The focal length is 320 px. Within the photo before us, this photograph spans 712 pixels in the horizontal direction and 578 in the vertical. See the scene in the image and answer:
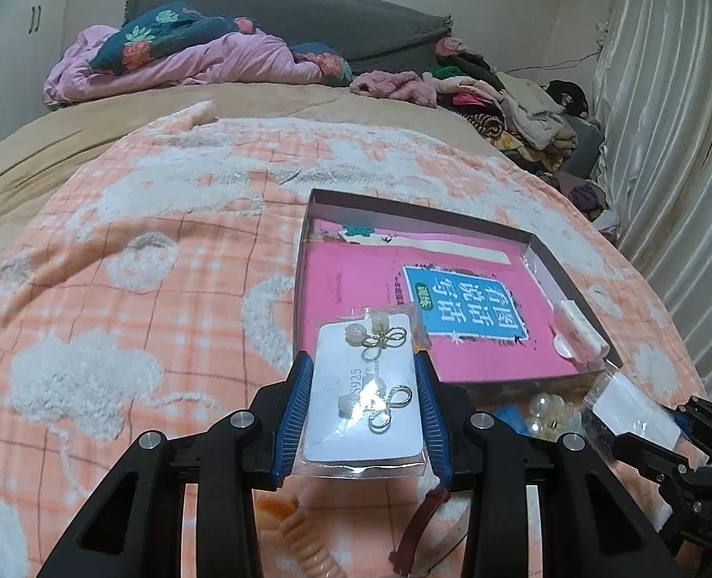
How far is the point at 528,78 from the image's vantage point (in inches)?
64.64

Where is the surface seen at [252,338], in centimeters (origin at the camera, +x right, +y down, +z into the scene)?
(-7.4, 3.6, 21.6)

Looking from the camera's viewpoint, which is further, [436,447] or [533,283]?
[533,283]

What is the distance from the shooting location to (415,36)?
1484mm

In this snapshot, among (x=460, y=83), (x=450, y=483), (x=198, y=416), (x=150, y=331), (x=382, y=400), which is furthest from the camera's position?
(x=460, y=83)

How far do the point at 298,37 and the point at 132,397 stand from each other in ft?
6.553

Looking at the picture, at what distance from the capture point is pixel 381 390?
106mm

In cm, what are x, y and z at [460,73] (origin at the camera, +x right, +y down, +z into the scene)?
(58.2, -121.1, 139.4)

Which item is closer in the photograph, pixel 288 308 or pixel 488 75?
pixel 288 308

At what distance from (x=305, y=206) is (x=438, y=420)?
32.2 centimetres

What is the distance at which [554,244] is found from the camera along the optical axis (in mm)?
463

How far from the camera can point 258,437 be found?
7.2 cm

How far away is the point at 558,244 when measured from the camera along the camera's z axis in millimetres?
472

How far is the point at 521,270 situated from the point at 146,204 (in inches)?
18.63

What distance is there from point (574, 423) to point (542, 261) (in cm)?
23.2

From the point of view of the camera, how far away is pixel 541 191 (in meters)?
0.675

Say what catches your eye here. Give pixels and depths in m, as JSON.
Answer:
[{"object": "white earring card", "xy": [367, 394], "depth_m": 0.105}, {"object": "orange plaid blanket", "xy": [157, 277], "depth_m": 0.234}, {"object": "brown strap", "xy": [420, 532], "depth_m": 0.140}]

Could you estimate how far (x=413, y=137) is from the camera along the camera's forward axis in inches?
28.21
